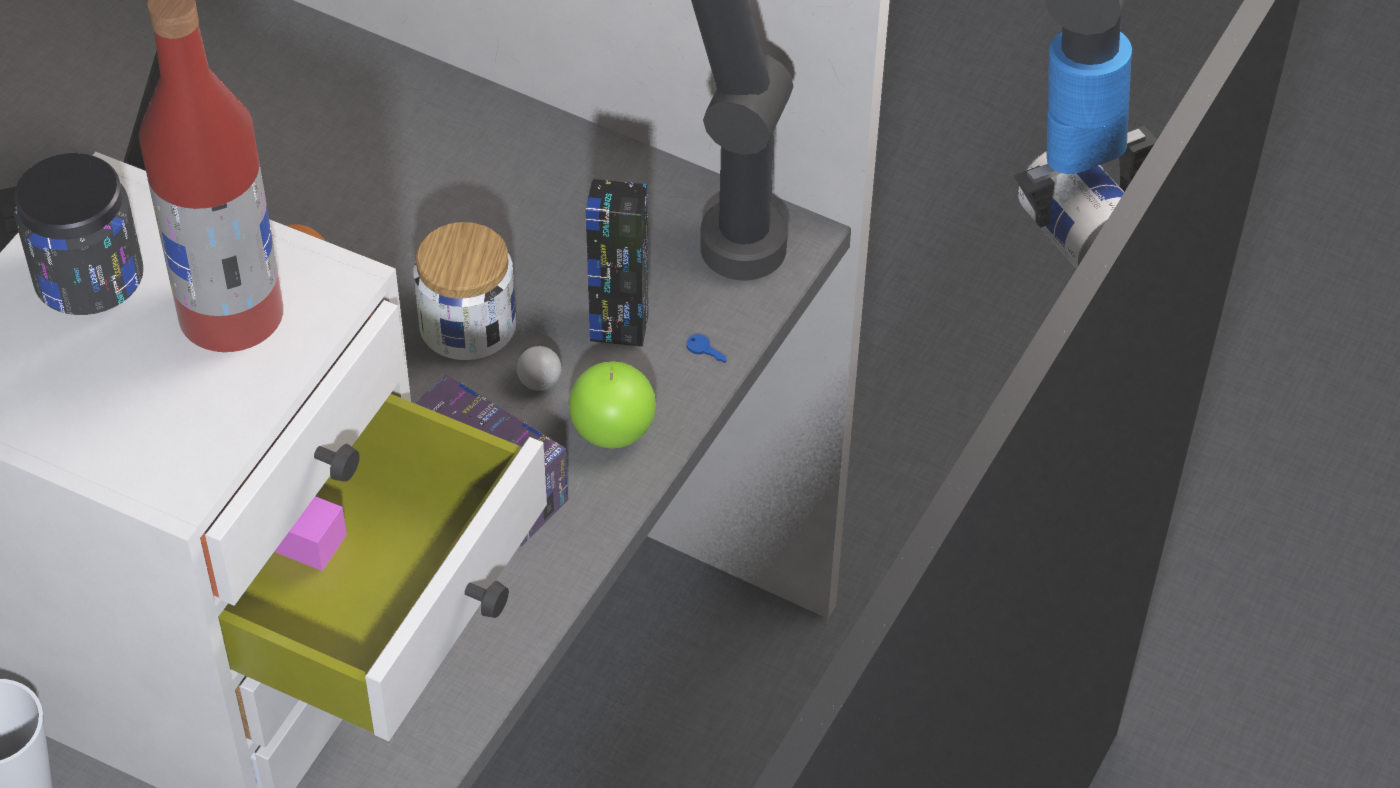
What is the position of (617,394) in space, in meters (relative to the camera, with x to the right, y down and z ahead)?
(-0.071, 0.000, 2.301)

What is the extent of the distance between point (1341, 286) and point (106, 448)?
76.42 inches

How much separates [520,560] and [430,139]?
1.683ft

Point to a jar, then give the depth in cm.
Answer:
(78, 234), 185.7 cm

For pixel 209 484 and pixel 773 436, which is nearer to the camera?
pixel 209 484

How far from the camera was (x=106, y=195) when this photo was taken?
186.8 centimetres

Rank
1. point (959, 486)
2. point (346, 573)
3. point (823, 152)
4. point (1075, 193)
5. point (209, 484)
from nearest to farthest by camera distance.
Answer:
point (959, 486)
point (209, 484)
point (346, 573)
point (1075, 193)
point (823, 152)

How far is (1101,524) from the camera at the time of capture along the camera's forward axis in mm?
2229

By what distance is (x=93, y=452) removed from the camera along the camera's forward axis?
1845mm

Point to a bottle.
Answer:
(207, 193)

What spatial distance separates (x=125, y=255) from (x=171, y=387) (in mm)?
102

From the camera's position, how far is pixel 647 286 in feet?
7.903

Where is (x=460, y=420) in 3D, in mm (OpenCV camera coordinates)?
(-205, 23, 2273)

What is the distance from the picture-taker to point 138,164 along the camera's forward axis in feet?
8.215

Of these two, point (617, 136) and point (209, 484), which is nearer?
point (209, 484)

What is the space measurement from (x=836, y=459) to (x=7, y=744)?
99.6 cm

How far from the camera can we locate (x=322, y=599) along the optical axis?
199.6 cm

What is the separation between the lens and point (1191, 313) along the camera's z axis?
7.280 feet

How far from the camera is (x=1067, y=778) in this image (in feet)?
8.825
